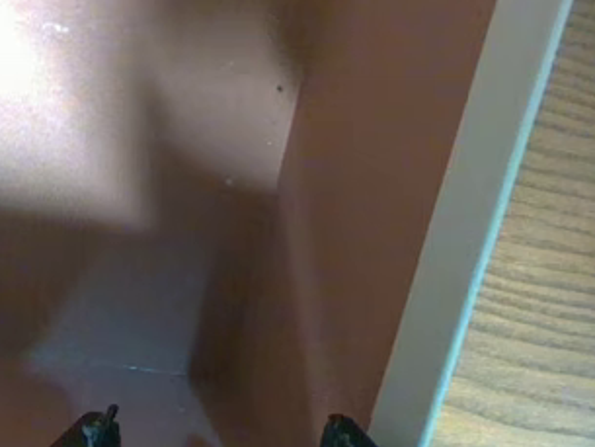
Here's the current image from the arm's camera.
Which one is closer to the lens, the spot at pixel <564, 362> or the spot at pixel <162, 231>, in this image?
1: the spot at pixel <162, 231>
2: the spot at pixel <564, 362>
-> 1: the spot at pixel <162, 231>
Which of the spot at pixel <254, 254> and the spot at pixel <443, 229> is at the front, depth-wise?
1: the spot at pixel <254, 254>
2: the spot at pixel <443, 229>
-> 2: the spot at pixel <443, 229>
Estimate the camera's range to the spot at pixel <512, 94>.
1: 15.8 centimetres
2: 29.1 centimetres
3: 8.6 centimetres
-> 3: 8.6 centimetres
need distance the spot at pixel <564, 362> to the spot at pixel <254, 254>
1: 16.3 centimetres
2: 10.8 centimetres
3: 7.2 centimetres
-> 2: 10.8 centimetres
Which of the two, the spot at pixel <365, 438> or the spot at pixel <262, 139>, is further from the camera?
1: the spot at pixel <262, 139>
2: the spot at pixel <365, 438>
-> 1: the spot at pixel <262, 139>
